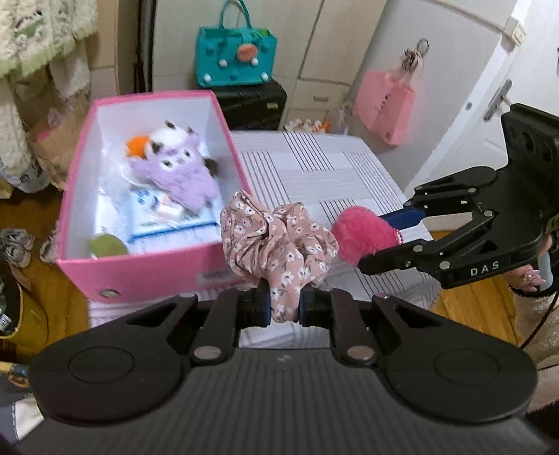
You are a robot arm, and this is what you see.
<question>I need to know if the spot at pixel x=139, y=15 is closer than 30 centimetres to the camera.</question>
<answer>no</answer>
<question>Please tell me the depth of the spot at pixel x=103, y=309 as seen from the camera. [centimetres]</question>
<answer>23.9 centimetres</answer>
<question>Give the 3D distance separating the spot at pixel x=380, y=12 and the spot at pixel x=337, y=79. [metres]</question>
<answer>0.456 metres</answer>
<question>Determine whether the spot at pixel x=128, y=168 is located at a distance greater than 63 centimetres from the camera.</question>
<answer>no</answer>
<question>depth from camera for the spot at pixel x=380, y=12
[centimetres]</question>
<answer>92.3 centimetres</answer>
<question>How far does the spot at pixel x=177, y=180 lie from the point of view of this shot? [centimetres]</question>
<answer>30.0 centimetres</answer>
